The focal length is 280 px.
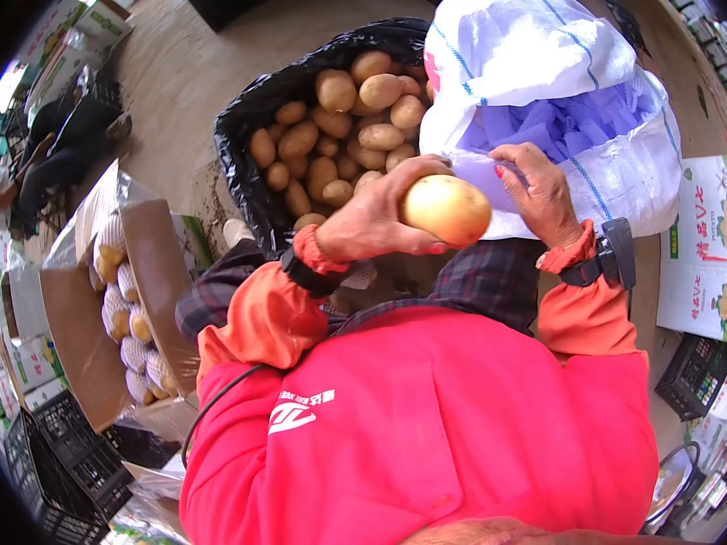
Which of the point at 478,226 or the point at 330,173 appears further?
the point at 330,173

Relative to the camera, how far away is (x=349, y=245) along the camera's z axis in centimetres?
23.9

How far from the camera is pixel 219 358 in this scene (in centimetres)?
24.7

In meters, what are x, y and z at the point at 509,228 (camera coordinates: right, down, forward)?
(0.212, -0.064, 0.364)

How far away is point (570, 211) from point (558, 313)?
0.113 m

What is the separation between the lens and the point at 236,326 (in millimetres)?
255

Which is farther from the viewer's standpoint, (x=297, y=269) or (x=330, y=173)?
(x=330, y=173)

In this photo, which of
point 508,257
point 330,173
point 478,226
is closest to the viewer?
point 478,226

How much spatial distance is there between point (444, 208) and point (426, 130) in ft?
0.473

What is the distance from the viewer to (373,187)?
0.233 metres

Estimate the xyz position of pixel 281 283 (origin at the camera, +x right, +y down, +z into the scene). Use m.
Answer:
(-0.076, 0.010, 0.251)

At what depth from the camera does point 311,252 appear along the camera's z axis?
24.1cm

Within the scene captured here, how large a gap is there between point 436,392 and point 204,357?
22.6cm

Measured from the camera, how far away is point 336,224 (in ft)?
0.797

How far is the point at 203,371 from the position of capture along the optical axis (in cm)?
24.5

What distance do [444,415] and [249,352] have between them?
0.182 m

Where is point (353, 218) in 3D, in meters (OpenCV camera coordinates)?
(-0.008, -0.046, 0.236)

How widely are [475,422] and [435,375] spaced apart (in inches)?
2.02

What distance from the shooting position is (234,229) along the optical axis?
751mm

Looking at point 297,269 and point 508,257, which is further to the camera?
point 508,257

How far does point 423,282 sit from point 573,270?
1.611 feet

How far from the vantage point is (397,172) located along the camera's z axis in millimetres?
232

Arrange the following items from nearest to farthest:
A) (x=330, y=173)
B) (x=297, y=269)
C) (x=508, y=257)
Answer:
(x=297, y=269)
(x=508, y=257)
(x=330, y=173)
